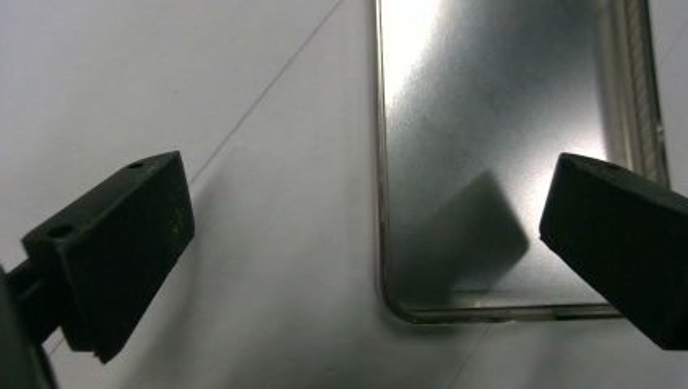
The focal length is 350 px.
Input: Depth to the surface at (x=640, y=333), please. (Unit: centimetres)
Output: 9.9
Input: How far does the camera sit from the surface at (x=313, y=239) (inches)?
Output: 4.0
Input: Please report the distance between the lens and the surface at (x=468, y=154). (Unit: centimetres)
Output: 10.5
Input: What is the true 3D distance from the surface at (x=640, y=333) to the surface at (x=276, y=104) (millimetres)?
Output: 124
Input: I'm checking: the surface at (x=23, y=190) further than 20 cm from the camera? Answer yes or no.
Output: No.
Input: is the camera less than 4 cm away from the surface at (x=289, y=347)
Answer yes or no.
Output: No.
